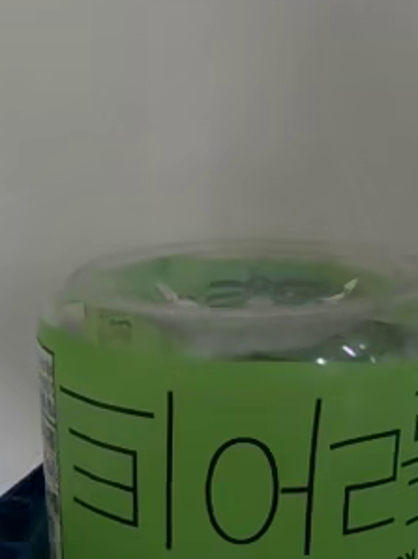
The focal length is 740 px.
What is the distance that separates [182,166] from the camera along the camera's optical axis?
145 mm

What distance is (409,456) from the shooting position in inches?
3.54

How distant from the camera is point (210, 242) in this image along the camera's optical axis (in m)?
0.146

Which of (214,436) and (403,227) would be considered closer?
(214,436)

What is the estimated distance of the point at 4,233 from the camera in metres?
0.161

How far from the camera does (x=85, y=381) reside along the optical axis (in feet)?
0.302

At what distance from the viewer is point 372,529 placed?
8.9 cm

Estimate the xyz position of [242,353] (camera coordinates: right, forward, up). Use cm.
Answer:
(0.4, 8.6, -0.8)

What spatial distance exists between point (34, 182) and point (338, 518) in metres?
0.099

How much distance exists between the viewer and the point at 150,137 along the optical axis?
0.478 feet

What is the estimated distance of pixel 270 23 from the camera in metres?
0.133

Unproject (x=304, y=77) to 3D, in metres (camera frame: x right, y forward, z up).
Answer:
(0.018, 0.133, 0.037)

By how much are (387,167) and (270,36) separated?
0.032 meters

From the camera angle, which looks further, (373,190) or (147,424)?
(373,190)

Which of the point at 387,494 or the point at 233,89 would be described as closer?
the point at 387,494

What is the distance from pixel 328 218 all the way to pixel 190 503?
0.220 ft

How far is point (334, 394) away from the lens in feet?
0.275

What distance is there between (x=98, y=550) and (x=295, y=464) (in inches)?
1.14

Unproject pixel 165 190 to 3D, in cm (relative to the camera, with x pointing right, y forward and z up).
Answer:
(-0.8, 14.7, 1.8)

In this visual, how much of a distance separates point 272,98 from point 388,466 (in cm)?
7.4
